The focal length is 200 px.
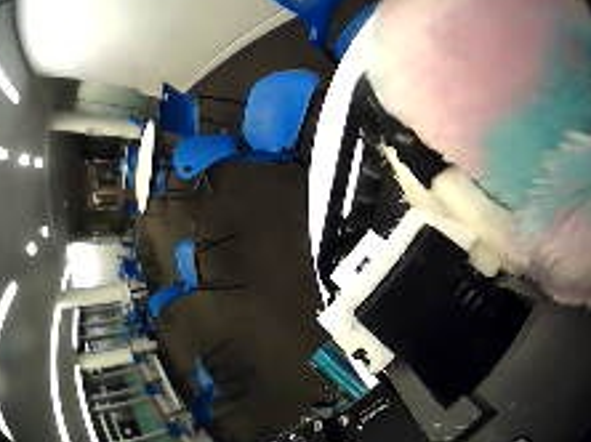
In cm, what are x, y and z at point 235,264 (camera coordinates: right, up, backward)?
(-60.9, -45.5, -199.8)

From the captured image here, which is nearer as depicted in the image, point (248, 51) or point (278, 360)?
point (278, 360)

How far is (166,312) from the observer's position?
381.6 cm

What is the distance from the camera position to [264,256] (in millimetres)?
1729

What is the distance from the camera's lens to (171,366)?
4293mm

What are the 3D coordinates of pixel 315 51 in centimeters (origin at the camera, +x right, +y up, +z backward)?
(16.7, 138.9, -131.8)

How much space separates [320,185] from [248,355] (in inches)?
90.27

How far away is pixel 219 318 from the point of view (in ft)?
7.476

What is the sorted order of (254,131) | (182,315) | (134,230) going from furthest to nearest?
1. (134,230)
2. (182,315)
3. (254,131)

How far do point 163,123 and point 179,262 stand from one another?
1285 millimetres

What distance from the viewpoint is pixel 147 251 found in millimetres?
4514

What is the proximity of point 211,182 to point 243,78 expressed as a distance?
1.285 m

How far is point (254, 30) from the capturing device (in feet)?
5.456

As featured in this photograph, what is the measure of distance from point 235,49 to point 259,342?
3.452m

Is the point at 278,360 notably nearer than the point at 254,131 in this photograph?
No

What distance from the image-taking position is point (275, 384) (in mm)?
1745

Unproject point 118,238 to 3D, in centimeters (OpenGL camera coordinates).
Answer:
(-565.3, -66.1, -511.4)

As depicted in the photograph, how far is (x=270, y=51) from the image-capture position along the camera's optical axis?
1647 millimetres

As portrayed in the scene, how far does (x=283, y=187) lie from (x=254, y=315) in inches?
49.67

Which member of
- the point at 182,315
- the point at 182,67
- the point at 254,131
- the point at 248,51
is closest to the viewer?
the point at 254,131

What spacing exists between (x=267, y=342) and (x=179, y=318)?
249.8cm

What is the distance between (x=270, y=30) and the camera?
5.416ft

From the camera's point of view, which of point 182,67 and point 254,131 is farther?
point 182,67
